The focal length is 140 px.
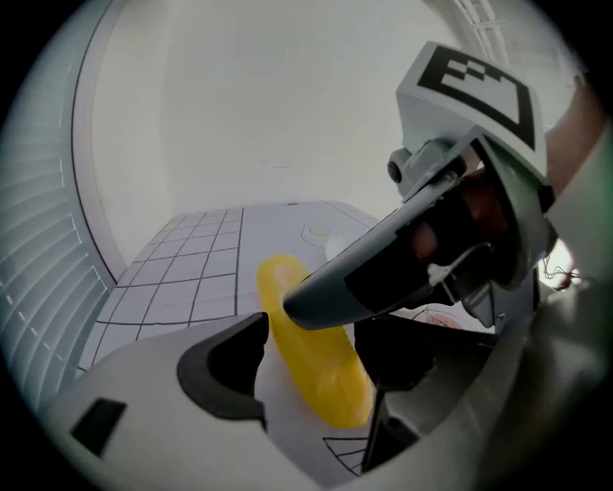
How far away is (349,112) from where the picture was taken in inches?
15.47

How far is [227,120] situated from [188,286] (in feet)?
1.41

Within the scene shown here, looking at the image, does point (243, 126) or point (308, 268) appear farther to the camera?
point (243, 126)

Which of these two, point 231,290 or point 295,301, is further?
point 231,290

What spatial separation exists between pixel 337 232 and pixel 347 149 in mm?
360

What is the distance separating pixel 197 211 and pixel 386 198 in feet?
2.55

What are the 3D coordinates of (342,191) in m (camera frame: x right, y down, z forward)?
(0.135, -0.206, 0.534)

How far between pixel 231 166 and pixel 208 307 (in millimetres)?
396

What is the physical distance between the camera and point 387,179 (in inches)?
22.98

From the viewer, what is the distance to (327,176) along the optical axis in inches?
19.13

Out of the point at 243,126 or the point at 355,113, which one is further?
the point at 355,113

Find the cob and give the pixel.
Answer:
[307,355]

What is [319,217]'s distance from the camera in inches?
15.05

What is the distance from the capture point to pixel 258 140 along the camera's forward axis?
0.36 metres

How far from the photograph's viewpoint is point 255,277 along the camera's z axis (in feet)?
0.59

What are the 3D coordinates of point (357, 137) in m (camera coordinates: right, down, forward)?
(0.186, -0.397, 0.449)

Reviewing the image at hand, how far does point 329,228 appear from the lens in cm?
32.4

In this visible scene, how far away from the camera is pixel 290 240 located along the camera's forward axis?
26.9 centimetres
